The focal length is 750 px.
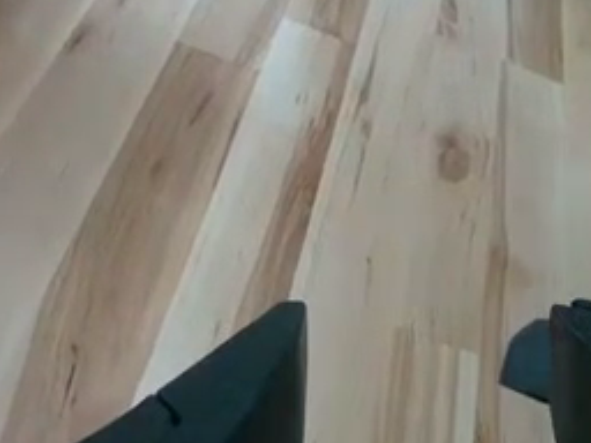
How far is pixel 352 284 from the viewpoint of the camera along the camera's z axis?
13.16 inches

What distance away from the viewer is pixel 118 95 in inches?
14.10

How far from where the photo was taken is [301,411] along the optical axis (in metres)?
0.100

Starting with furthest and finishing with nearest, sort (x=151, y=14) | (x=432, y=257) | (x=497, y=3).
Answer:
(x=497, y=3) > (x=151, y=14) > (x=432, y=257)

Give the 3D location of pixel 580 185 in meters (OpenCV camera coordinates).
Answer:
(0.164, -0.021, 0.416)

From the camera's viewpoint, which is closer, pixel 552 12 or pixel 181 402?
pixel 181 402

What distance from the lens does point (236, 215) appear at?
0.338 m

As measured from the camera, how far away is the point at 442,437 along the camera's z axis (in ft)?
0.998

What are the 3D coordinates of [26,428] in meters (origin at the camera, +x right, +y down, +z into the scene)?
(-0.090, 0.070, 0.264)

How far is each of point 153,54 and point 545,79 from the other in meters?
0.246

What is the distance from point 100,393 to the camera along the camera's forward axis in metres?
0.278

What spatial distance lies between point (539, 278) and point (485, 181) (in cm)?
6.1

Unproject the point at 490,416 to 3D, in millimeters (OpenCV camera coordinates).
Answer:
(84, 84, 316)

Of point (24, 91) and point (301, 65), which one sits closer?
point (24, 91)

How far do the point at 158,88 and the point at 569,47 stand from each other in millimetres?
288

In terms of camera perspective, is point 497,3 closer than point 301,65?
No

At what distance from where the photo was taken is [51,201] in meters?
0.316

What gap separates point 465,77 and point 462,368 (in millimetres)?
193

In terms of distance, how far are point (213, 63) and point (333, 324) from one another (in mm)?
153

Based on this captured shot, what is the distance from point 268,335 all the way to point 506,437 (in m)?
0.249

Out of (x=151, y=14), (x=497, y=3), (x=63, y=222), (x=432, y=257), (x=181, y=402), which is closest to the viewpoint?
(x=181, y=402)

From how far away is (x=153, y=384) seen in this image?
0.285 metres

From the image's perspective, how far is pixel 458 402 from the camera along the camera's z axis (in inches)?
12.42
